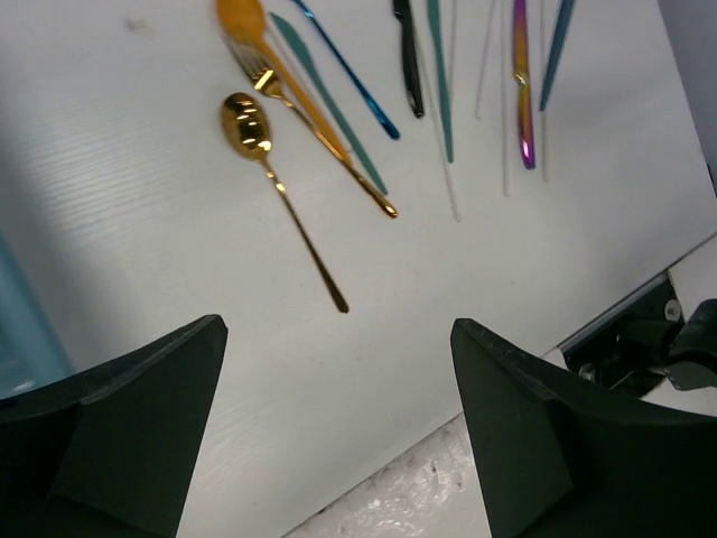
Operator: After mirroring the image top-to-bottom, on which side of the gripper, left or right, would the gold fork at (264,79) sit?
Robot: left
Operator: If rows were numbered upward starting from the bottom edge, which of the gold handle at (340,302) or the gold fork at (264,79) would be in a higher-numbered row?
Robot: the gold fork
Operator: If objects were handed over in order from the top of the image to the bottom, which of the gold fork at (264,79) or the gold handle at (340,302) would be handed over last?
Robot: the gold handle
